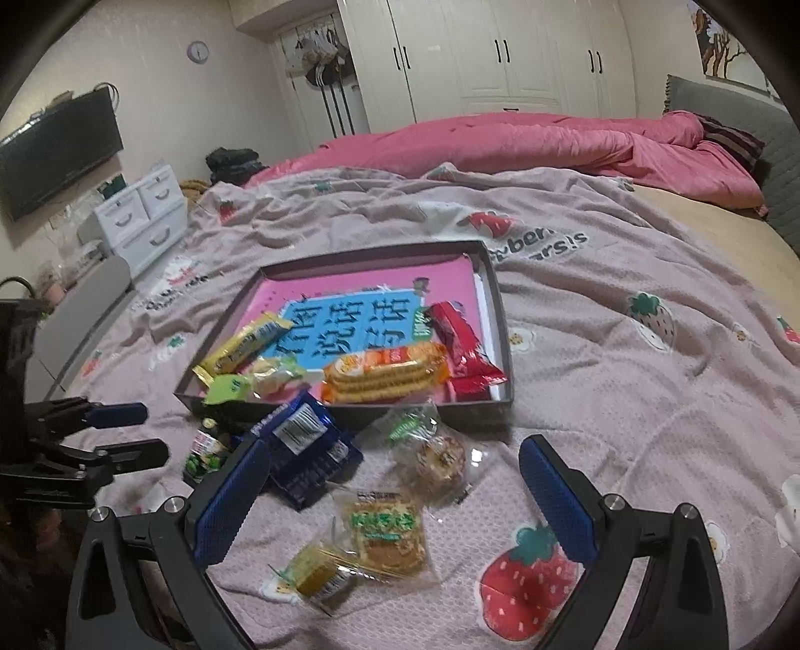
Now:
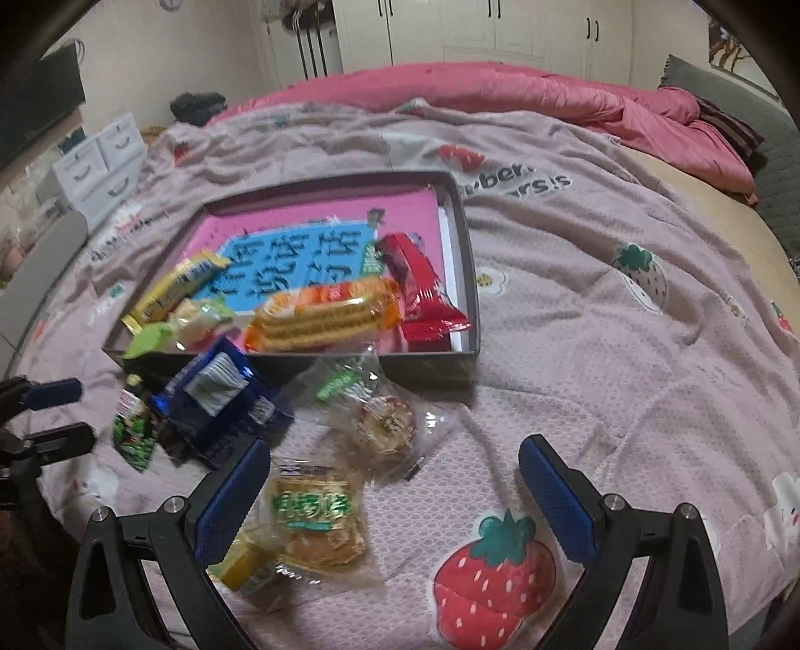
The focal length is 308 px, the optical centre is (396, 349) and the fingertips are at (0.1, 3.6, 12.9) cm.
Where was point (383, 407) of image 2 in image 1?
[441, 444]
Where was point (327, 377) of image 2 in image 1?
[395, 423]
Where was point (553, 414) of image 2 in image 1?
[574, 444]
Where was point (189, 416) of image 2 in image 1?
[274, 455]
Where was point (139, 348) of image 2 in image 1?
[220, 396]
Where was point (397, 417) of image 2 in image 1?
[451, 452]
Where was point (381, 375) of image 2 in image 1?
[439, 420]
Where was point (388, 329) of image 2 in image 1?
[440, 384]
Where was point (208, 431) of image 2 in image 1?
[290, 467]
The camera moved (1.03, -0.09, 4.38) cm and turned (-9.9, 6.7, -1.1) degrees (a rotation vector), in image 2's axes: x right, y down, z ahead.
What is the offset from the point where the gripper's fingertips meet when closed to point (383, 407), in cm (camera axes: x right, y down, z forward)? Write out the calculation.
Same point in image 1: (441, 444)
Lens distortion: too large to triangulate
Estimated depth ≈ 13.3 cm
Right of the camera = (x - centre x) × depth / focal length = (383 - 396) × 13.3 / 308 = -0.6 cm
Down from the camera = (y - centre y) × depth / focal length = (407 - 349) × 13.3 / 308 = 2.5 cm
From the fingertips = (right, down, depth) - fingertips = (-0.6, 2.5, 13.3) - (0.1, 3.6, 12.9) = (-0.7, -1.1, 0.4) cm
Would closing now pinch that exact spot? maybe
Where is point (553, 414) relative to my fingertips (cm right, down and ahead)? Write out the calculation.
Same point in image 1: (574, 444)
Lens distortion: too large to triangulate
Estimated depth ≈ 14.0 cm
Right of the camera ≈ 8.0 cm
Down from the camera ≈ 3.3 cm
From the fingertips = (right, down, depth) - fingertips = (8.0, 3.3, 14.0) - (0.1, 3.6, 12.9) = (7.9, -0.3, 1.1) cm
Would closing now pinch that exact spot? no
